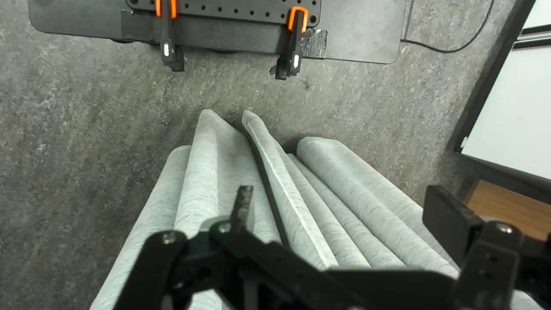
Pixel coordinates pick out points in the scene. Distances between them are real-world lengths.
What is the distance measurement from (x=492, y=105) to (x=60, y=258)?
198.6 cm

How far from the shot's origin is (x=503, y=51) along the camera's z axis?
1391 mm

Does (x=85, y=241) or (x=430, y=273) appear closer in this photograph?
(x=430, y=273)

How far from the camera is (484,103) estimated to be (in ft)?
4.654

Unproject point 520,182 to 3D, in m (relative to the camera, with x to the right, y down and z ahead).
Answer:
(1.120, 0.122, 1.455)

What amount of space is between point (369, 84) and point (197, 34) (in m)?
1.029

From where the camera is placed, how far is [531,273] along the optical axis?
112 mm

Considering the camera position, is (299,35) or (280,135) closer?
(299,35)

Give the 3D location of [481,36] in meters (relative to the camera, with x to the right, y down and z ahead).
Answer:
(0.905, -0.527, 1.401)

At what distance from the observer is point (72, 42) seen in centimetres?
121.2

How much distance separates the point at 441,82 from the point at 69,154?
1620mm

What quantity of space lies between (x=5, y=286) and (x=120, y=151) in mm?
774

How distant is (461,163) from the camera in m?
1.534

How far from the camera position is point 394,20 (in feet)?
1.786

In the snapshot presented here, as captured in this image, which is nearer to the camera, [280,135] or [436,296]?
[436,296]

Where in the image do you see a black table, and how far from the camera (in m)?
(366, 30), 0.540 m

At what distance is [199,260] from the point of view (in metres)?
0.111

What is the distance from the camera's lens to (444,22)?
1.360 m

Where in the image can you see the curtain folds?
[310,202]
